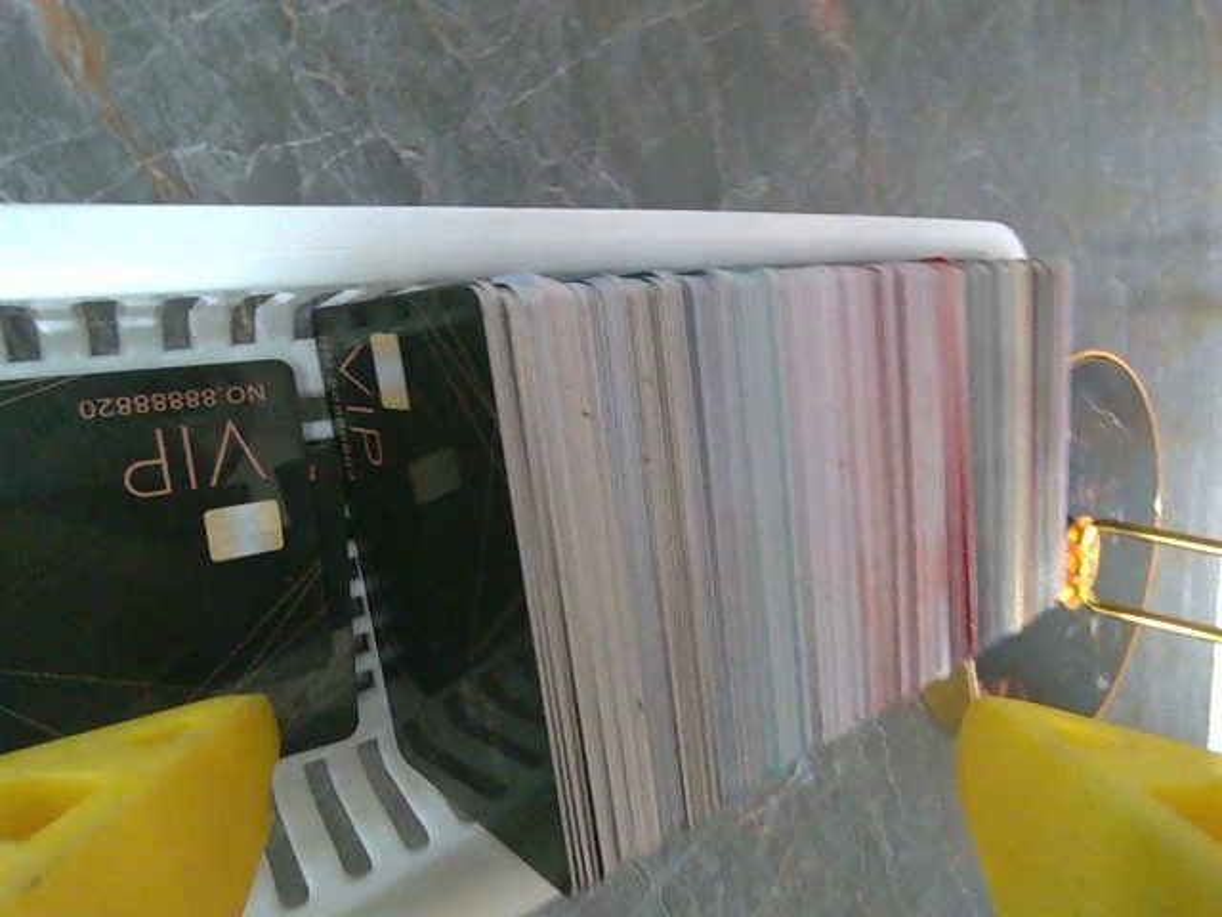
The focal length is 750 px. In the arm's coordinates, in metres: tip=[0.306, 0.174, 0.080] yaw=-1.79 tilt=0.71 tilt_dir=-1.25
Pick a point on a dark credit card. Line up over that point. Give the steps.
Dark credit card: pixel (163, 572)
Spot straight below the gripper: (583, 708)
Error right in the picture ~ -0.044 m
Error up in the picture ~ 0.014 m
Picture right, in the arm's axes = (cos(yaw), sin(yaw)) = (cos(-1.79), sin(-1.79)) = (-0.217, -0.976)
Picture up, in the arm's axes = (-sin(yaw), cos(yaw)) = (0.976, -0.217)
Move = error right * picture right + error up * picture up = -0.044 * (-0.217, -0.976) + 0.014 * (0.976, -0.217) = (0.023, 0.040) m
Goal = tip + move = (0.306, 0.174) + (0.023, 0.040) = (0.329, 0.214) m
Length of the move = sqrt(0.023**2 + 0.040**2) = 0.046 m
Lined up already (within 0.02 m)? 0.046 >= 0.02, so no
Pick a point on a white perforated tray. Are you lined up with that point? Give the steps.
White perforated tray: pixel (350, 851)
Spot straight below the gripper: (583, 708)
Error right in the picture ~ -0.022 m
Error up in the picture ~ -0.034 m
Picture right, in the arm's axes = (cos(yaw), sin(yaw)) = (cos(-1.79), sin(-1.79)) = (-0.217, -0.976)
Picture up, in the arm's axes = (-sin(yaw), cos(yaw)) = (0.976, -0.217)
Move = error right * picture right + error up * picture up = -0.022 * (-0.217, -0.976) + (-0.034) * (0.976, -0.217) = (-0.028, 0.029) m
Goal = tip + move = (0.306, 0.174) + (-0.028, 0.029) = (0.278, 0.203) m
Length of the move = sqrt((-0.028)**2 + 0.029**2) = 0.040 m
Lined up (within 0.02 m)? 0.040 >= 0.02, so no
